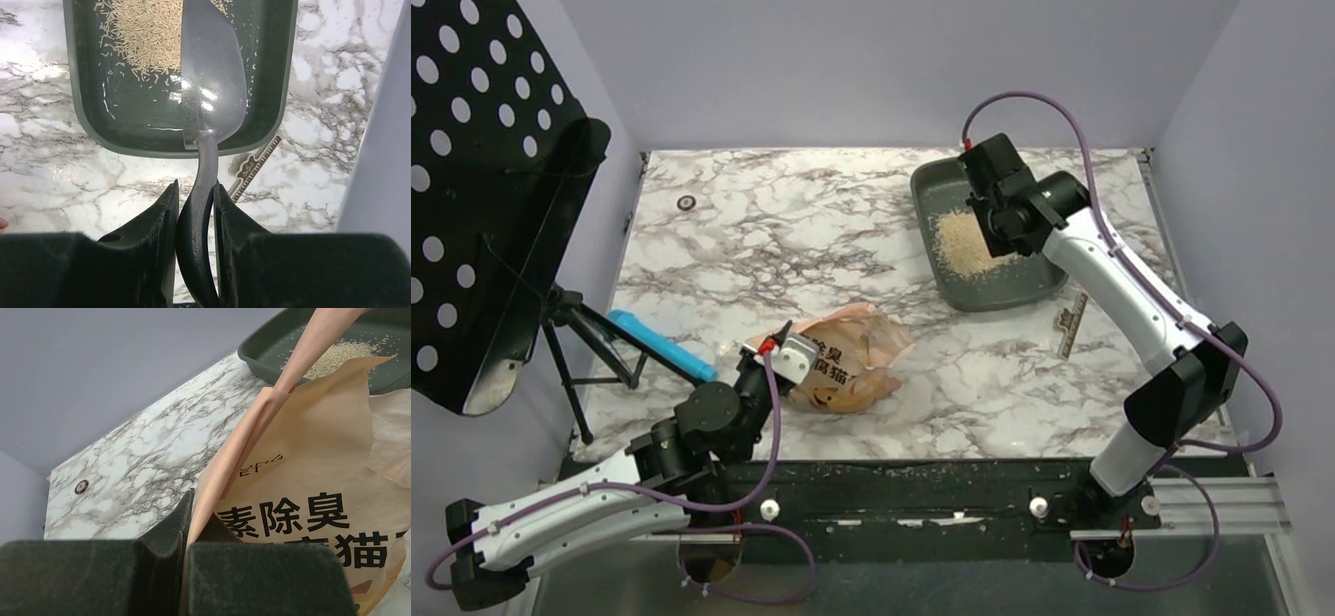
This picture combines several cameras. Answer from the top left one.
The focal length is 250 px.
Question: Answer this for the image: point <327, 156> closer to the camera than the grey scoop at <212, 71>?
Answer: No

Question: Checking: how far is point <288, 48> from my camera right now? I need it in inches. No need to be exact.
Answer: 13 inches

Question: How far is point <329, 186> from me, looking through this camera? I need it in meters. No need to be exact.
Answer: 0.48 meters

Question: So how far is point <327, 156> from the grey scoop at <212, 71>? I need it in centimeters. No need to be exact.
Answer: 39 centimeters

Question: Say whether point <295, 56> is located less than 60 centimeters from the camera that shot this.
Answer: Yes

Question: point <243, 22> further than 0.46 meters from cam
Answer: No

